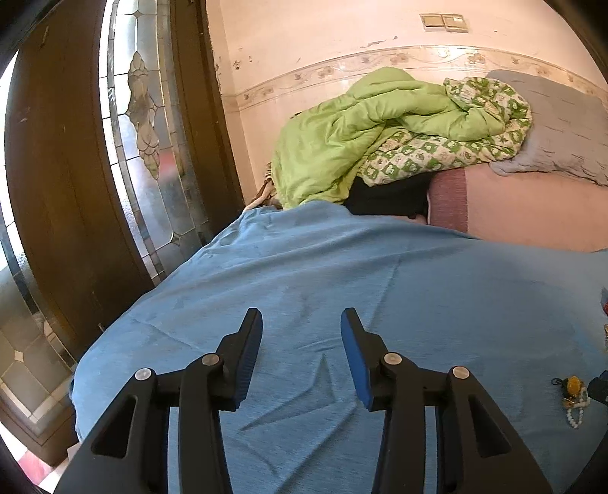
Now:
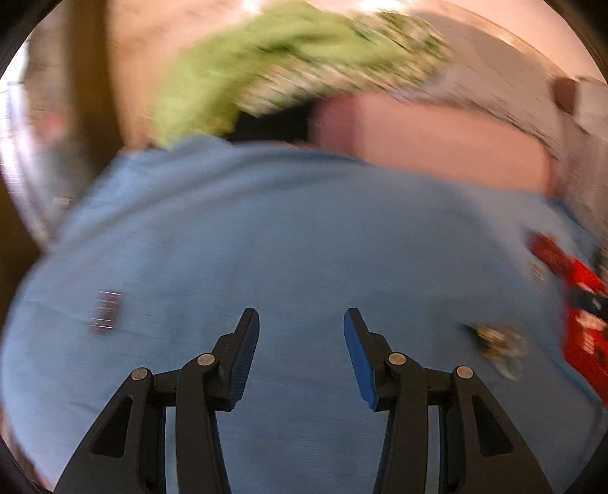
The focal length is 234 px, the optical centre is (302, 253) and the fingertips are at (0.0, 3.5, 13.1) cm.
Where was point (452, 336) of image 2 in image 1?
[535, 392]
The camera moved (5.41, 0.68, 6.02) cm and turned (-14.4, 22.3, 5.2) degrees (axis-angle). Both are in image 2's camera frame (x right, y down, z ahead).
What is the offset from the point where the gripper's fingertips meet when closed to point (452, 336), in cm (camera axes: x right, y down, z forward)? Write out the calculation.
Same point in image 1: (535, 392)
Lens distortion: too large to triangulate
Estimated depth ≈ 18.4 cm
Right of the camera ≈ 14.7 cm
Down from the camera ≈ 8.0 cm
Offset = (right, down, depth) - fingertips = (14.7, 8.0, 18.4) - (0.0, 3.5, 13.1) = (14.7, 4.5, 5.3) cm
If I closed now, would that point be between the fingertips? no
